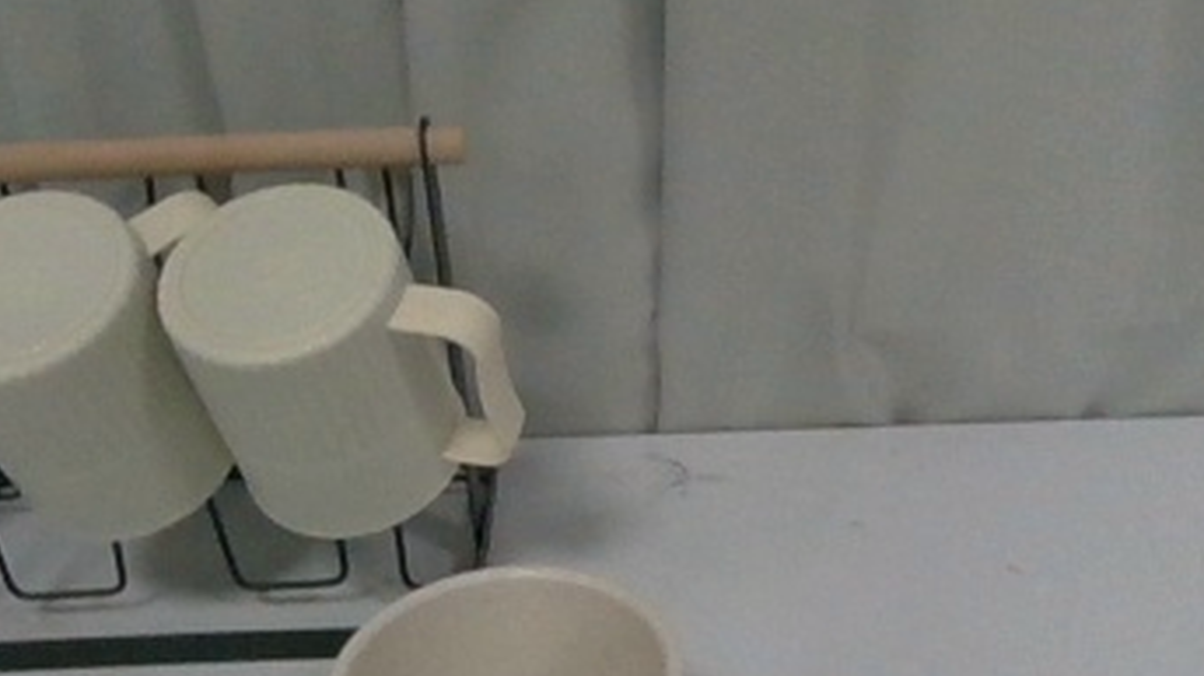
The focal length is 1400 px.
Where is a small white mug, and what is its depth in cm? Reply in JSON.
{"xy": [26, 302], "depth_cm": 41.3}
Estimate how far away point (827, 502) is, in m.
0.588
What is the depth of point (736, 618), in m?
0.523
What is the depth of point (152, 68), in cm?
52.1
